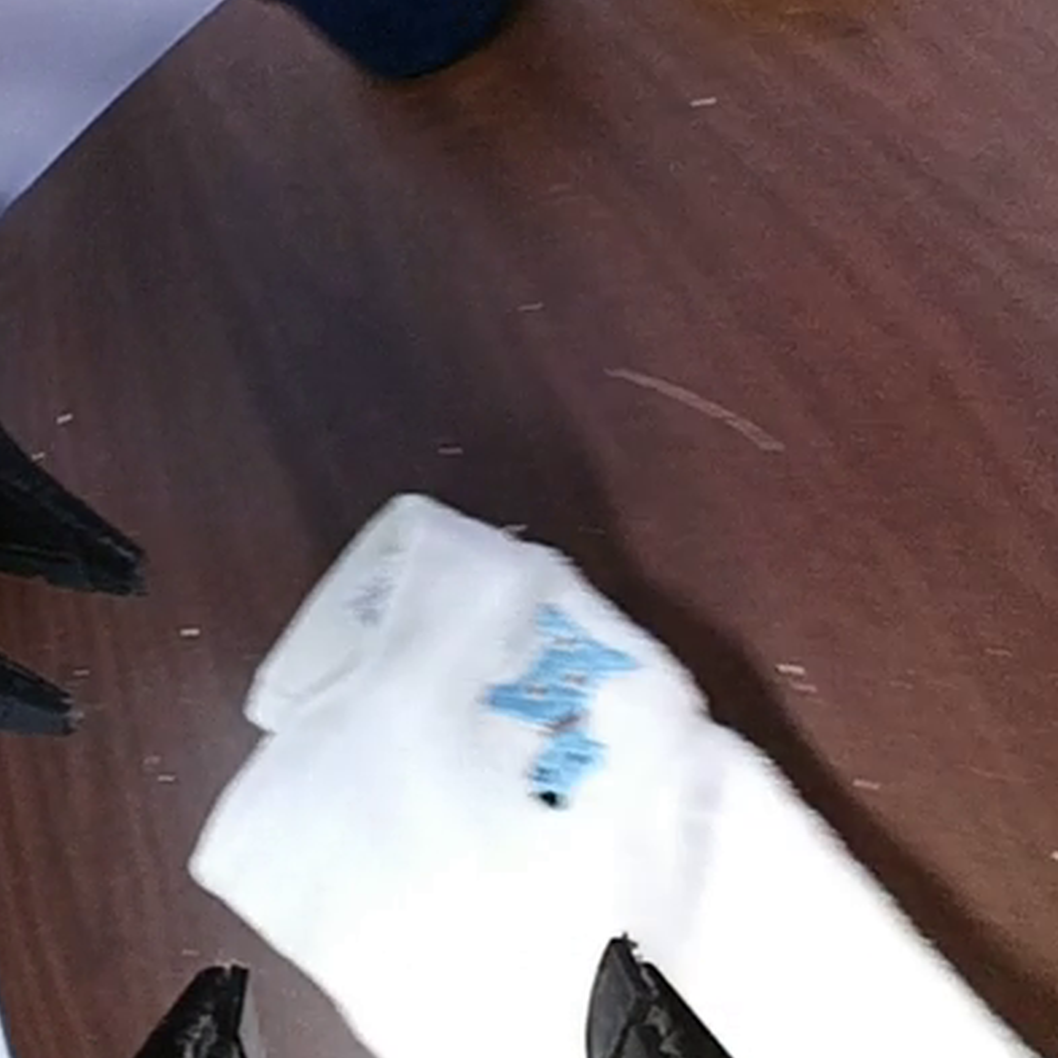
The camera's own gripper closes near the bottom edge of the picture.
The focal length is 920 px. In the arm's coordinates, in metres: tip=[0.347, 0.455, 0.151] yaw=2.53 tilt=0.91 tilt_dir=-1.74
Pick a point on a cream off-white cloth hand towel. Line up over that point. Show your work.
Cream off-white cloth hand towel: at (491, 784)
Where the gripper would land: (688, 924)
Offset right in the picture ~ -0.046 m
Offset up in the picture ~ 0.037 m
Picture right, in the arm's axes = (cos(yaw), sin(yaw)) = (cos(2.53), sin(2.53)) = (-0.819, 0.574)
Picture up, in the arm's axes = (-sin(yaw), cos(yaw)) = (-0.574, -0.819)
Move = offset right * picture right + offset up * picture up = -0.046 * (-0.819, 0.574) + 0.037 * (-0.574, -0.819) = (0.016, -0.057) m
Target = tip + move = (0.347, 0.455) + (0.016, -0.057) = (0.363, 0.398) m
Length of the move = sqrt(0.016**2 + (-0.057)**2) = 0.059 m
Lined up to begin with (within 0.02 m)? 0.059 >= 0.02, so no
